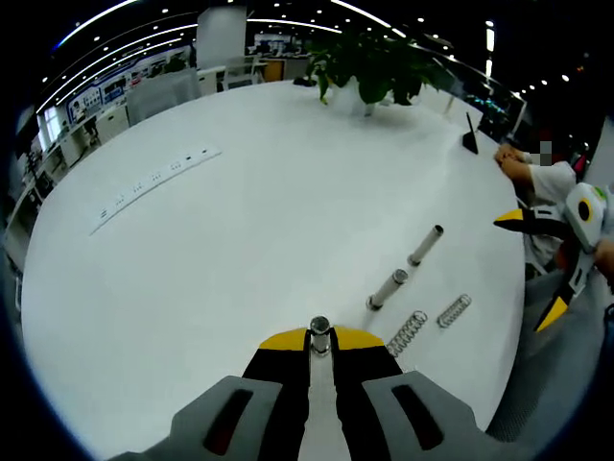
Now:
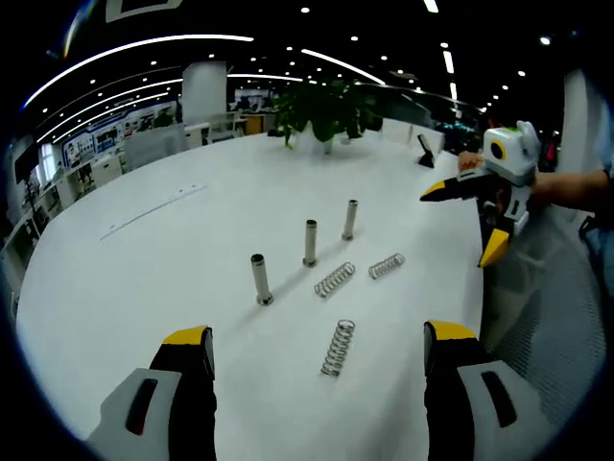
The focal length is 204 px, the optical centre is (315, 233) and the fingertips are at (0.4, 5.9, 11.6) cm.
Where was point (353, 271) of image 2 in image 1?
[422, 318]
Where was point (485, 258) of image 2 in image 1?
[543, 325]
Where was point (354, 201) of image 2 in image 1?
[439, 224]
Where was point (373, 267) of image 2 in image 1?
[444, 316]
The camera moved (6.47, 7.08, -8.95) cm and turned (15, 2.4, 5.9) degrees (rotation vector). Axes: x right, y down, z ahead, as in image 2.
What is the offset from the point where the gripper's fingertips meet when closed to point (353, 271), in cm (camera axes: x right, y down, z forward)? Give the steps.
In image 1: (422, 318)
Lens distortion: too large to triangulate
Estimated depth ≈ 23.8 cm
Right of the camera ≈ 4.6 cm
Down from the camera ≈ 4.6 cm
From the fingertips = (right, down, depth) - fingertips = (4.6, 4.6, 23.8) - (0.4, 5.9, 11.6) = (4.2, -1.3, 12.2) cm
Is that point where the fingertips would close? no
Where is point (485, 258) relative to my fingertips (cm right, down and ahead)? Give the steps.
In image 1: (543, 325)
Lens distortion: too large to triangulate
Estimated depth ≈ 16.7 cm
Right of the camera ≈ 19.1 cm
Down from the camera ≈ 2.9 cm
From the fingertips = (right, down, depth) - fingertips = (19.1, 2.9, 16.7) - (0.4, 5.9, 11.6) = (18.7, -3.0, 5.1) cm
Is that point where the fingertips would close? no
